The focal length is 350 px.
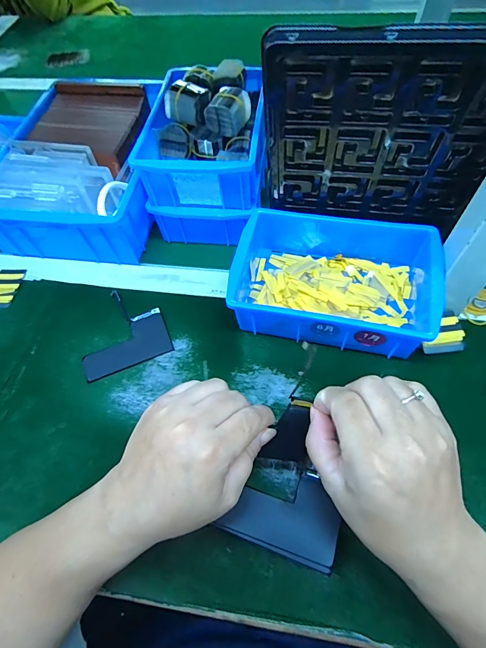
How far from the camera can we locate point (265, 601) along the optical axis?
269 millimetres

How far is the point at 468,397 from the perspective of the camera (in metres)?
0.347

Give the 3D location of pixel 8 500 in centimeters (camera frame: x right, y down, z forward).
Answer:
(-21.4, 16.1, 31.8)

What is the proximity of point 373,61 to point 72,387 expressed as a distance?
0.389 meters

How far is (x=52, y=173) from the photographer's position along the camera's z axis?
0.442 meters

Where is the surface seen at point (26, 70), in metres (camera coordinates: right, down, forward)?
(-0.479, -0.561, 0.803)

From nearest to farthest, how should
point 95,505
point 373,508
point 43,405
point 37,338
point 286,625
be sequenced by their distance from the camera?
point 373,508
point 95,505
point 286,625
point 43,405
point 37,338

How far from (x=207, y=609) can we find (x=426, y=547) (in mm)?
184

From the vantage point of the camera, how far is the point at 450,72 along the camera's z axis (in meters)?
0.244

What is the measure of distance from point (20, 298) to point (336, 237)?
1.296 feet

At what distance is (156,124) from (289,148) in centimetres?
19.2

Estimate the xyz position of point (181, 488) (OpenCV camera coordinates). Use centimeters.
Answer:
(-3.5, 9.3, 19.6)

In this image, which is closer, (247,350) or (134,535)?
(134,535)

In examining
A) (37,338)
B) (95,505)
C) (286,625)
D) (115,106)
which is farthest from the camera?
(115,106)

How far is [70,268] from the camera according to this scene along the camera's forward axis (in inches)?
18.11

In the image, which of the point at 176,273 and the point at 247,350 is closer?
the point at 247,350

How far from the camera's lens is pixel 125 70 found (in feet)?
2.449

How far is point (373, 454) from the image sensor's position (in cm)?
18.2

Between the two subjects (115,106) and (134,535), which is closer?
(134,535)

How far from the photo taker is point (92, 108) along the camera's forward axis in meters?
0.562

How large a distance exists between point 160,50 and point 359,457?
922mm

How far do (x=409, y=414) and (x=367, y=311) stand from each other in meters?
0.207

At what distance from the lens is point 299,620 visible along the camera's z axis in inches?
10.33
